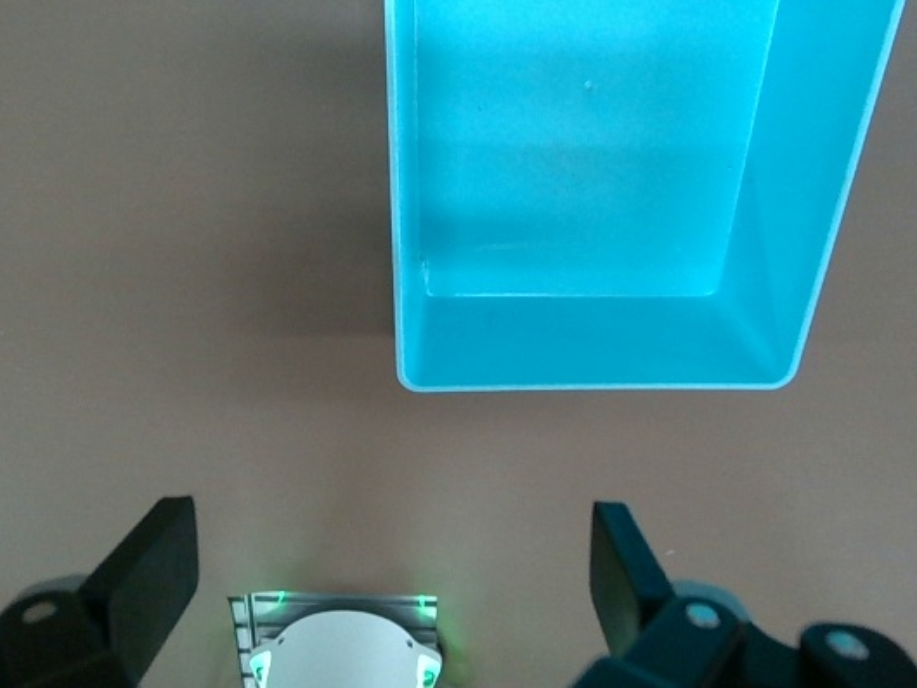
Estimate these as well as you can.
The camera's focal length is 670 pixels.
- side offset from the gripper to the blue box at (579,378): Right 94 mm.
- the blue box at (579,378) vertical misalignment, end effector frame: Down 30 mm.
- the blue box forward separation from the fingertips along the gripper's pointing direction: 235 mm.
